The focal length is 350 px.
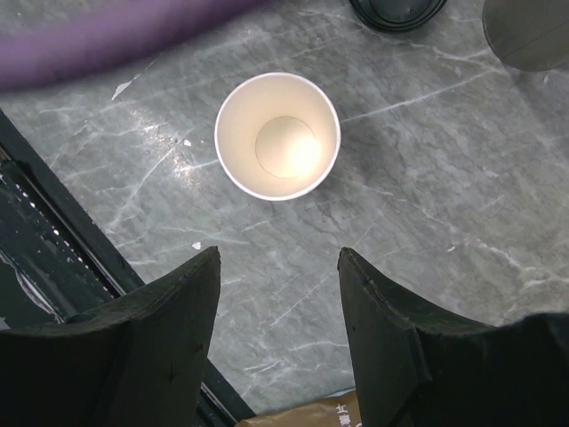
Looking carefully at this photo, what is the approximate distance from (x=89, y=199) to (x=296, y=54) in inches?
10.36

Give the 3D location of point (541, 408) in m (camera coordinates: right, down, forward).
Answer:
(0.024, 0.019, 0.033)

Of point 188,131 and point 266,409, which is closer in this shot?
point 188,131

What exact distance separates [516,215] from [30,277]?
0.519 m

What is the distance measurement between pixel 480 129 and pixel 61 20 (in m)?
0.434

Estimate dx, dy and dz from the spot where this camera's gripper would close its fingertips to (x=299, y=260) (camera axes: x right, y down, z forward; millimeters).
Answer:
(14, 32, 217)

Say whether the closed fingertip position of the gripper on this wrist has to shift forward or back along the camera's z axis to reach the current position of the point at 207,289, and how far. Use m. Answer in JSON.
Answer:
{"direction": "back", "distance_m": 0.024}

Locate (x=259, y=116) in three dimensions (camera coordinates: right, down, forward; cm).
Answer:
(-2.9, -8.5, 31.4)

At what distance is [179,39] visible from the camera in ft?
1.139

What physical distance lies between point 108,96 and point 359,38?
10.23 inches

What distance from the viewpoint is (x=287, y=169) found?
350 mm

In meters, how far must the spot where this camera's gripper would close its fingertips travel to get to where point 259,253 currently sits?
0.222

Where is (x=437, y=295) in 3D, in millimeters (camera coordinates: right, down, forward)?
(153, 88, 363)

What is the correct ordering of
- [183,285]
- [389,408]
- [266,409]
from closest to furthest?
[389,408] → [183,285] → [266,409]

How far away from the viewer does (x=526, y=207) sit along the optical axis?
0.349 metres

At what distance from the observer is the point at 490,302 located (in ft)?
1.187

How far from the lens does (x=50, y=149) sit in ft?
1.202

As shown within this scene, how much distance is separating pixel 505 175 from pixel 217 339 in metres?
0.344

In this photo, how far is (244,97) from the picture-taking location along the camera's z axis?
257 mm

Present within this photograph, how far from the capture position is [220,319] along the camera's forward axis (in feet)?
1.239

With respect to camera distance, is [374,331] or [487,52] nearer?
[374,331]

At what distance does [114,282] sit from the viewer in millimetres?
381

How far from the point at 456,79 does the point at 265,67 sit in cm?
18.8

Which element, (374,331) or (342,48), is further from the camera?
(342,48)

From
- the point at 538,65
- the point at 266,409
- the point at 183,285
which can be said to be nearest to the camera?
the point at 183,285

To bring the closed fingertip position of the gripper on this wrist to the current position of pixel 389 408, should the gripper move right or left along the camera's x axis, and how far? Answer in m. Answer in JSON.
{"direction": "right", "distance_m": 0.027}

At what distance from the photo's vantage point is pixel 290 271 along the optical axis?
0.368m
